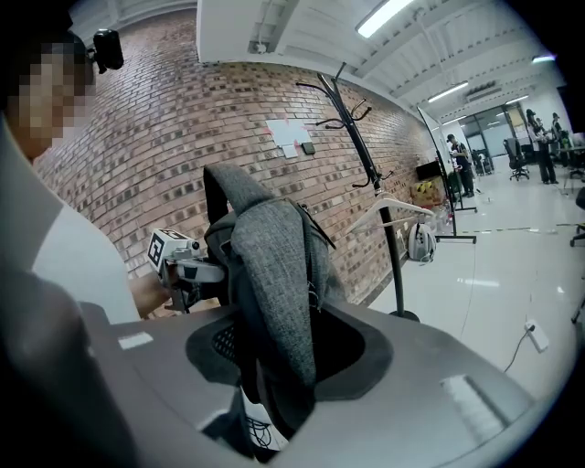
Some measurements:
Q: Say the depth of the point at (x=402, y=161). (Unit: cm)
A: 152.8cm
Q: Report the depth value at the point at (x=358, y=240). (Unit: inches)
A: 42.1in
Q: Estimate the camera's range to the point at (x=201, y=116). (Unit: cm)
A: 61.4cm
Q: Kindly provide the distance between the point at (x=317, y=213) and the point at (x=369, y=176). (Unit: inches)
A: 15.7in
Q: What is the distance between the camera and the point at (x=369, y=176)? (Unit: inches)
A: 24.5in
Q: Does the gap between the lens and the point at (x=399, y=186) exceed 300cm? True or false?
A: false
